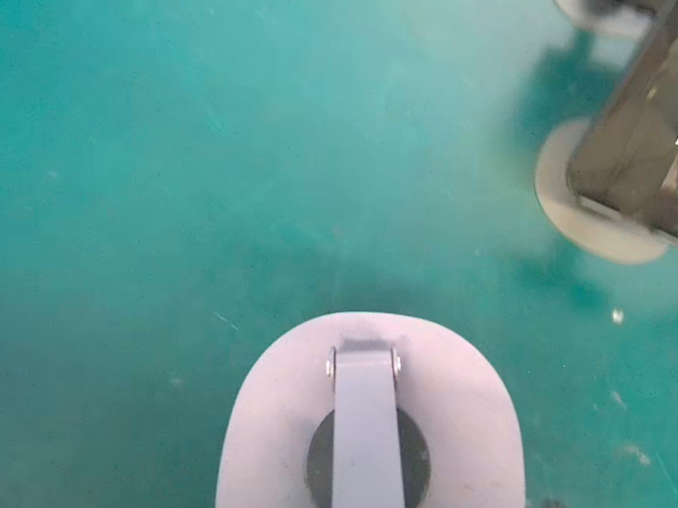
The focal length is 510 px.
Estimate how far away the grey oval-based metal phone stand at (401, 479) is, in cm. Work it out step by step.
Actual size ≈ 7.6 cm
Opposite edges: (218, 479), (524, 479)
Size in pixels = 524 − 218 = 306 px
Distance from the camera = focal length × actual size / size in pixels = 510 × 7.6 / 306 = 12.7 cm
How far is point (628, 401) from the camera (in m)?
0.240
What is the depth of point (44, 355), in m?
0.217
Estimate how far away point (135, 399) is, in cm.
21.5
